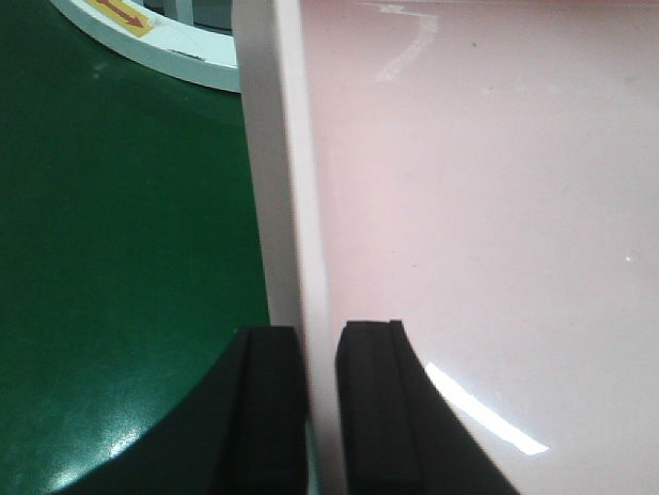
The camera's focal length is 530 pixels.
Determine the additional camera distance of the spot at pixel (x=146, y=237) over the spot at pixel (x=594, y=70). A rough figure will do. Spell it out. seventeen centimetres
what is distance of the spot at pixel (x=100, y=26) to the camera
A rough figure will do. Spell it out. forty-six centimetres
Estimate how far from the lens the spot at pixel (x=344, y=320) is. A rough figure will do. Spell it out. nineteen centimetres
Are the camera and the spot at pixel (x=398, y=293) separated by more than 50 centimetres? no
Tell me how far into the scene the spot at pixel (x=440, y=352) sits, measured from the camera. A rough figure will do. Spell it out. twenty centimetres
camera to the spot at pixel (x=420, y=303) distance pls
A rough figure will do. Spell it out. twenty centimetres
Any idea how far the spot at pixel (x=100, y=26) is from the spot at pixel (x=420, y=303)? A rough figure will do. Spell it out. forty-two centimetres
